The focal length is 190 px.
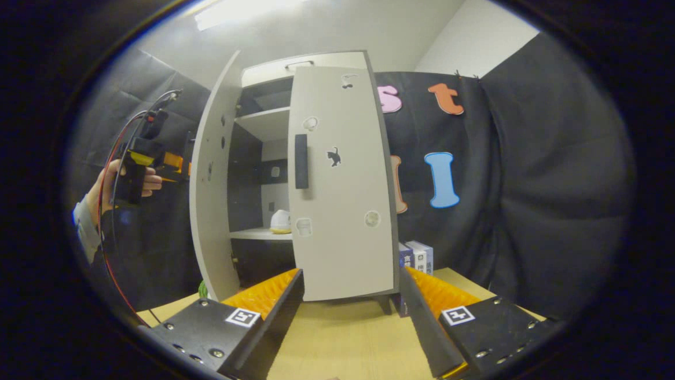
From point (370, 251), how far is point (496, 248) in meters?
0.984

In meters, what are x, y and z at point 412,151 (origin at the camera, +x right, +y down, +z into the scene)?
(0.381, -0.226, 0.880)

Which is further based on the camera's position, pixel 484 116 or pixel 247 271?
pixel 484 116

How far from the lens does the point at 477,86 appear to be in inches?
33.02

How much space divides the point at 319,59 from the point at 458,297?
2.834 ft

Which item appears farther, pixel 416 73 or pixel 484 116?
pixel 416 73

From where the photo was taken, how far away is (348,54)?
0.585m

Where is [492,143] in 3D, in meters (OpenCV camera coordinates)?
(0.913, -0.322, 0.793)

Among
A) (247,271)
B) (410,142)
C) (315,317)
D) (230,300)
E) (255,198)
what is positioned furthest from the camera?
(410,142)

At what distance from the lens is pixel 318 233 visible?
0.479 metres

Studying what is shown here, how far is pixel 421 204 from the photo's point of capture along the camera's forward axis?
85.6 centimetres

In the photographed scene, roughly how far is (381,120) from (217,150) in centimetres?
51.8

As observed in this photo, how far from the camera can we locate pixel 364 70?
546 mm

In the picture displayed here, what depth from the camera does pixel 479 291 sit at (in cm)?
46.9

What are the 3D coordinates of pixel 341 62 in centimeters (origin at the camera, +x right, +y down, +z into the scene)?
(0.5, -57.2, 57.8)

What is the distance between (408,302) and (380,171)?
425 mm

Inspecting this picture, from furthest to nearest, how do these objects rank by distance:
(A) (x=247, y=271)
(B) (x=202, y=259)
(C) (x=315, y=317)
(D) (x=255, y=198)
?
(D) (x=255, y=198) > (A) (x=247, y=271) > (C) (x=315, y=317) > (B) (x=202, y=259)

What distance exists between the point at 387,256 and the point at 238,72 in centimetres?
93.4

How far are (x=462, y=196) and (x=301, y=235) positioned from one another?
0.836 meters

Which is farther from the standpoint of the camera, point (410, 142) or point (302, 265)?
point (410, 142)

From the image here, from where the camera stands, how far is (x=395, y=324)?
0.401 m

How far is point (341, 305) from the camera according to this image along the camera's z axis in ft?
1.821

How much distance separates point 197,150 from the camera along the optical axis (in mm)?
390
